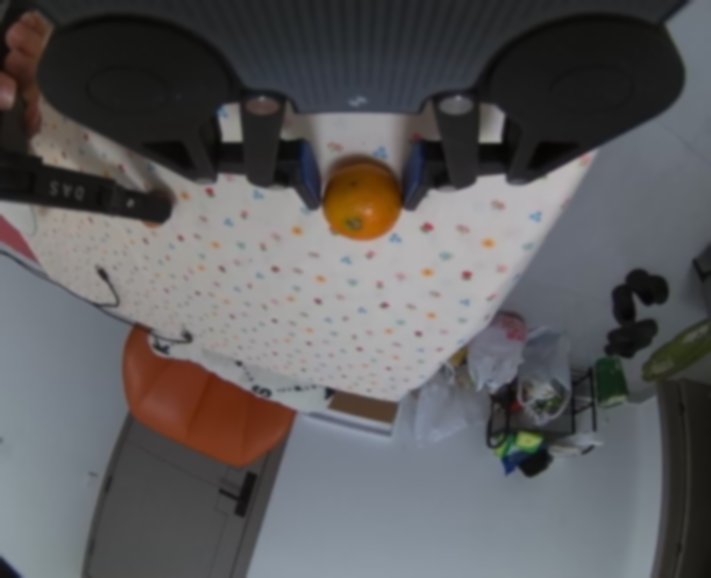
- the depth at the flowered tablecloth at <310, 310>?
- 292mm
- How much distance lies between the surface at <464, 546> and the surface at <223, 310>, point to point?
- 1669mm
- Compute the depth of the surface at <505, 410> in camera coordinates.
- 1430mm
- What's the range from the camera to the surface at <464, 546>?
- 1178mm
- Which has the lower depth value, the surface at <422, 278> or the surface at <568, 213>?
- The surface at <422, 278>
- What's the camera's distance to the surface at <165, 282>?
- 324mm
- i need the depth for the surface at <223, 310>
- 338mm
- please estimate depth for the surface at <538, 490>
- 1343mm
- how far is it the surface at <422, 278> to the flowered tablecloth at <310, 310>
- 114mm
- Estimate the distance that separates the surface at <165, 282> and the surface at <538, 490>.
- 1945mm
